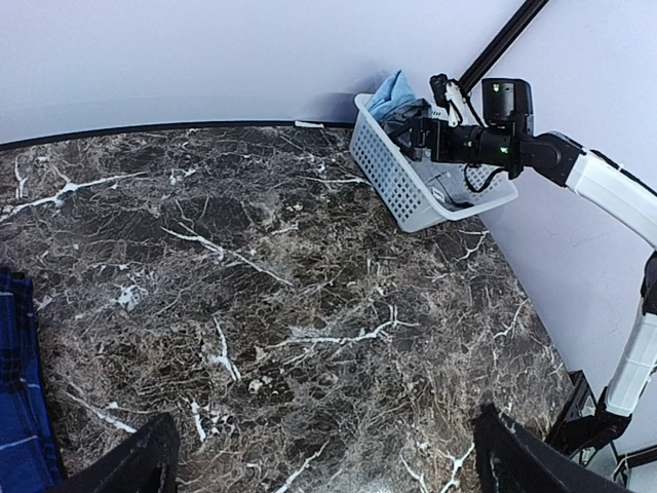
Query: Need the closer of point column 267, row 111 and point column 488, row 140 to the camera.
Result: point column 488, row 140
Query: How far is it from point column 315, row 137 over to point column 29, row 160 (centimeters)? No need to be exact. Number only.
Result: 46
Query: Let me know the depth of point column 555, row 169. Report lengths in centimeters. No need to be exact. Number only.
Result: 37
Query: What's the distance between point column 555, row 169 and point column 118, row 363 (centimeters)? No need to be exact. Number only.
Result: 54
